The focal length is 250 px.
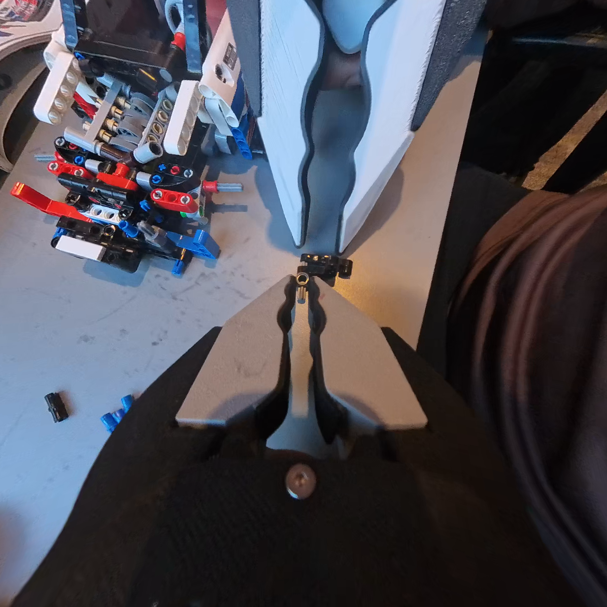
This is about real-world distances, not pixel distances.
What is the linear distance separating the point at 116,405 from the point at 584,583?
0.266m

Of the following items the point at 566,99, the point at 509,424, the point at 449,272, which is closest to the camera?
the point at 509,424

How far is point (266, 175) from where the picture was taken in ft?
0.560

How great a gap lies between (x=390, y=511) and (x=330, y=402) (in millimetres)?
27

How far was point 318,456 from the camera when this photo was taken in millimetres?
135

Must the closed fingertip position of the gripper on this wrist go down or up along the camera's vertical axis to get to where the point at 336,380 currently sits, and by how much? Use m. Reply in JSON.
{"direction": "down", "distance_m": 0.038}

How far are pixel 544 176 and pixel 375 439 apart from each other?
4.328 feet

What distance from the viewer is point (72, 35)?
0.135m

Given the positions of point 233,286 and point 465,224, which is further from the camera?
point 465,224

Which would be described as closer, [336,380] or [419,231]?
[336,380]

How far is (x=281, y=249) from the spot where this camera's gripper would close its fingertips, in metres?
0.024

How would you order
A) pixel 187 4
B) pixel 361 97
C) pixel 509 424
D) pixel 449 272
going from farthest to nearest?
pixel 449 272 > pixel 361 97 > pixel 509 424 > pixel 187 4

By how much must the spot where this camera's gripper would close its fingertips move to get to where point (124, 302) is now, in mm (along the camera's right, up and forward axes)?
(-108, -14, 2)

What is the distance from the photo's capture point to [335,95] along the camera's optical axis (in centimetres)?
18.3

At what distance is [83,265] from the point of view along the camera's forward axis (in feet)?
0.524

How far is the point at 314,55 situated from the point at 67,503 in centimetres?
24.1

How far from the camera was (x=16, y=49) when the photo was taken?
161 mm

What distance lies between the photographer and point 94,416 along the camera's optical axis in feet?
0.462

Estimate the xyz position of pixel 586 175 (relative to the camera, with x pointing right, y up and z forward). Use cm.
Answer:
(34.3, 15.5, 30.9)

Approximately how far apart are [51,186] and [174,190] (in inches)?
4.08

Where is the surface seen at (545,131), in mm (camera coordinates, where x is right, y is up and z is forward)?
(616, 438, 649)

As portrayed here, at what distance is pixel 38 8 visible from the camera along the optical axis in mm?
199

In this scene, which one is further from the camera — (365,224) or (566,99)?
(566,99)

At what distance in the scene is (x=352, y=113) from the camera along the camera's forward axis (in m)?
0.180

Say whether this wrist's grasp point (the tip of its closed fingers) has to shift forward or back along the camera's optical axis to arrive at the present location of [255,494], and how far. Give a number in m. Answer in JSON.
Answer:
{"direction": "back", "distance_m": 0.104}

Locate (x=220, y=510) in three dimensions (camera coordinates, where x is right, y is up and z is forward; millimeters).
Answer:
(-15, -37, 46)

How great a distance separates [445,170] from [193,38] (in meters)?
0.160
